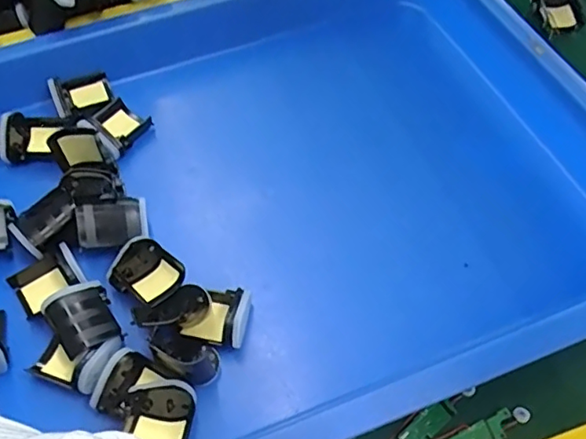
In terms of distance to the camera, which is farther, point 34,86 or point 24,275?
point 34,86

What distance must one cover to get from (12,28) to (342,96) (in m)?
0.25

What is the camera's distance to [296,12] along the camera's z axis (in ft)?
1.48

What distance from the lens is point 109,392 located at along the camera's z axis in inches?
11.15

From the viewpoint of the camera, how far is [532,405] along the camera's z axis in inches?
11.63

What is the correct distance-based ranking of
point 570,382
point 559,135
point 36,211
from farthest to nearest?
point 559,135 > point 36,211 > point 570,382

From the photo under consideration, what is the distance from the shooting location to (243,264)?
13.56 inches

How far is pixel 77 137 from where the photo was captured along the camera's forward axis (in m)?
0.35

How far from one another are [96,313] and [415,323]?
0.605 ft

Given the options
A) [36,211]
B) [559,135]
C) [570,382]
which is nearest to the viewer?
[570,382]

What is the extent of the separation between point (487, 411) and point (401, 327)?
65 millimetres

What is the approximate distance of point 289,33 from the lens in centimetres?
45.3

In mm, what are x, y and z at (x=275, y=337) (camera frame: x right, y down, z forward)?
(-11, 70, 320)

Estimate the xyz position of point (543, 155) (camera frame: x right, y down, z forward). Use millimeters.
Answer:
(172, -43, 391)

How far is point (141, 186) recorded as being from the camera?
1.221 ft

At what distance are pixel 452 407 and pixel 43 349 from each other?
0.767 ft

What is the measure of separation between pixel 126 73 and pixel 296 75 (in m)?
0.13

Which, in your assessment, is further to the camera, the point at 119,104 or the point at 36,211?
the point at 119,104

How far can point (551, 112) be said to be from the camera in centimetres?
39.0

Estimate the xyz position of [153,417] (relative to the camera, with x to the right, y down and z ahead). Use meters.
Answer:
(-0.073, 0.103, 0.276)

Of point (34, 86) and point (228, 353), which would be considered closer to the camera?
point (228, 353)

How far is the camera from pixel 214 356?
0.30 metres

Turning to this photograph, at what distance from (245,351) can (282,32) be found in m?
0.26
